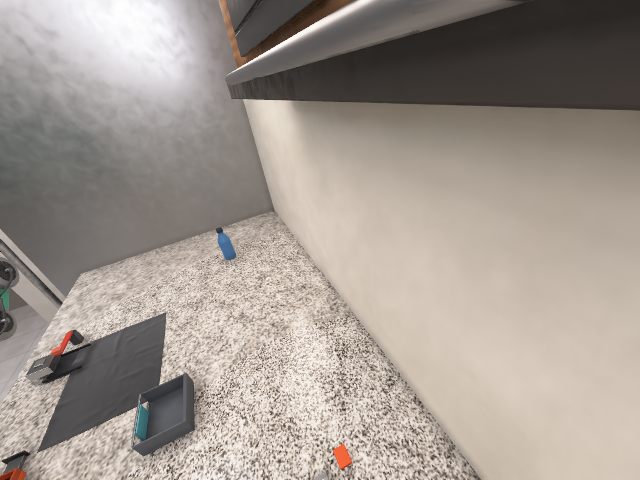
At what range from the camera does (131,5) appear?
1137 mm

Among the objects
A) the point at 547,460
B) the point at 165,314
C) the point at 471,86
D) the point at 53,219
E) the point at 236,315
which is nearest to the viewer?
the point at 471,86

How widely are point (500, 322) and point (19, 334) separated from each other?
400.5 centimetres

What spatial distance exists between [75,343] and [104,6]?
140.9 cm

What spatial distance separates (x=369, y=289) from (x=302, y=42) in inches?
25.23

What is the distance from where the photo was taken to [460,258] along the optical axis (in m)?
0.375

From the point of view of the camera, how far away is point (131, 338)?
102.4 cm

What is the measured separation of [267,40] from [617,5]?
1.549ft

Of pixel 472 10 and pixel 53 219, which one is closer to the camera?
pixel 472 10

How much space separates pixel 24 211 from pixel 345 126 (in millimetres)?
1699

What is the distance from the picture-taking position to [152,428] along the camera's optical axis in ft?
2.377

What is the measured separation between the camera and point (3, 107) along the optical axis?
1116mm

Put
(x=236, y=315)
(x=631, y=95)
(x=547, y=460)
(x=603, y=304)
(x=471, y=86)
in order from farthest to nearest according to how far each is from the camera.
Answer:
(x=236, y=315), (x=547, y=460), (x=603, y=304), (x=471, y=86), (x=631, y=95)

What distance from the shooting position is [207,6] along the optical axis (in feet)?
4.056

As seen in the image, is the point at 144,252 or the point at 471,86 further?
the point at 144,252

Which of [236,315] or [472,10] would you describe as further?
[236,315]

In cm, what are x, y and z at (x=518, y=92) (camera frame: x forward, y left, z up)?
(9.6, -7.3, 5.4)

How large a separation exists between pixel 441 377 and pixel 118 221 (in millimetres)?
1725

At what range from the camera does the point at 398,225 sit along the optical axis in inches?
19.31

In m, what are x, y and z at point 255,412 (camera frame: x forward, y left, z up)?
(0.721, 0.179, -0.477)

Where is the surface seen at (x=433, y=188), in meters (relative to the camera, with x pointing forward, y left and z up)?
(0.376, -0.164, 0.074)

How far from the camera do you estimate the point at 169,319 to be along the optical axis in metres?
1.083

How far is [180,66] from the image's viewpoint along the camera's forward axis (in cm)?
129.2
